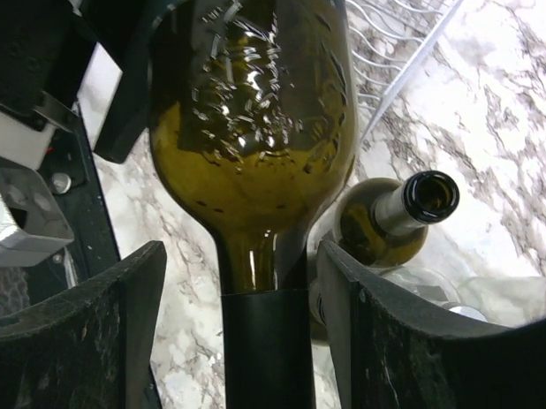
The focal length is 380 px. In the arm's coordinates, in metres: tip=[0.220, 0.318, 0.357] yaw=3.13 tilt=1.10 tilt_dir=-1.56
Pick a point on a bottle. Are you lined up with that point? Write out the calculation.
Bottle: at (388, 210)
Going straight down, the gripper lands at: (243, 248)
Error right in the picture: about 0.086 m
Error up in the picture: about 0.032 m
Picture right, in the arm's axes = (cos(yaw), sin(yaw)) = (cos(3.13), sin(3.13)) = (-1.000, 0.012)
Picture up, in the arm's axes = (-sin(yaw), cos(yaw)) = (-0.012, -1.000)
Move = error right * picture right + error up * picture up = 0.086 * (-1.000, 0.012) + 0.032 * (-0.012, -1.000) = (-0.086, -0.031) m
New position = tip + move = (0.220, 0.318) + (-0.086, -0.031) = (0.134, 0.287) m
Length of the move = sqrt((-0.086)^2 + (-0.031)^2) = 0.091 m
Lined up (within 0.02 m)? 0.091 >= 0.02, so no
